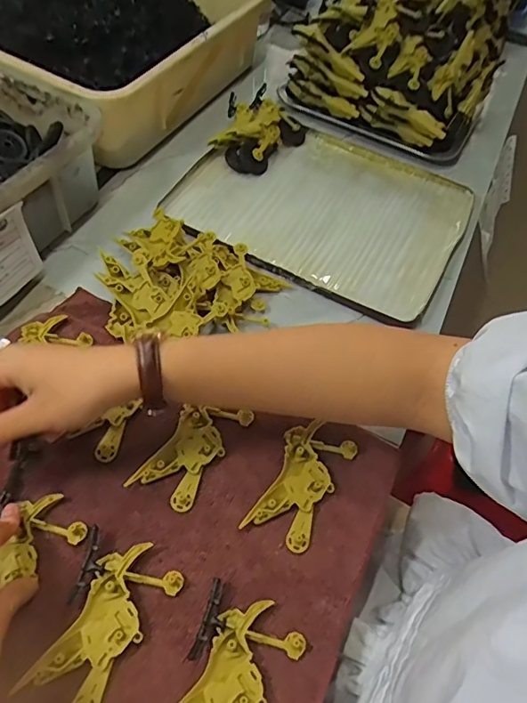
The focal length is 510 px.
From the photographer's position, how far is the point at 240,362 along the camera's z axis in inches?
12.93

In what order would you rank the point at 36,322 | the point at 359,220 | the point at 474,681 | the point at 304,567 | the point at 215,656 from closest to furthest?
the point at 474,681
the point at 215,656
the point at 304,567
the point at 36,322
the point at 359,220

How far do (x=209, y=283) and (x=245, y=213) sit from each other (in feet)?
0.408

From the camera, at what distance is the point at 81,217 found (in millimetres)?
535

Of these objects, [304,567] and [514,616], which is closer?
[514,616]

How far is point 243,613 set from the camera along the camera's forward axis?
0.332 m

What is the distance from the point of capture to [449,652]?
23.7 centimetres

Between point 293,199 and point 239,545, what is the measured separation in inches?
14.46

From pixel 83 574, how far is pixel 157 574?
0.157 ft

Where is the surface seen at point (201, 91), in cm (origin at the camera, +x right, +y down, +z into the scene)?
(-7.7, -32.6, 63.8)

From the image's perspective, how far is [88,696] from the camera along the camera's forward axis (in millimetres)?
302

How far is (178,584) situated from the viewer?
1.123ft

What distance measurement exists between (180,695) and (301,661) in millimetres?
77

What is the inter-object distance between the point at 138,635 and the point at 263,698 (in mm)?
86

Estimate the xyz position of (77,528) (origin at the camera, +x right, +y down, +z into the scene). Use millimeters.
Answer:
(-130, 123, 354)

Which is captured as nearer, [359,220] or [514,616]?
[514,616]

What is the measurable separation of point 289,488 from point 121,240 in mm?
296

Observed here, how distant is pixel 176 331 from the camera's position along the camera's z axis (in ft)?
1.440

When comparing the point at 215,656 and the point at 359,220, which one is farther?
the point at 359,220

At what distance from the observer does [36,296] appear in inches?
18.69

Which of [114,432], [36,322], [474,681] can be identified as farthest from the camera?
[36,322]

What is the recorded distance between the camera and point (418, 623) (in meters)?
0.318

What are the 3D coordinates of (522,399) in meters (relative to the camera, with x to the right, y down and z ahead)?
(0.130, 0.024, 0.257)
